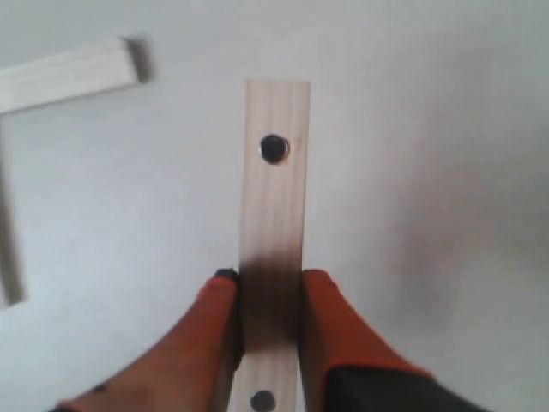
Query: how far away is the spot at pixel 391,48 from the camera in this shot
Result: Relative to the camera, the spot at pixel 391,48 sits at a depth of 16.6 cm.
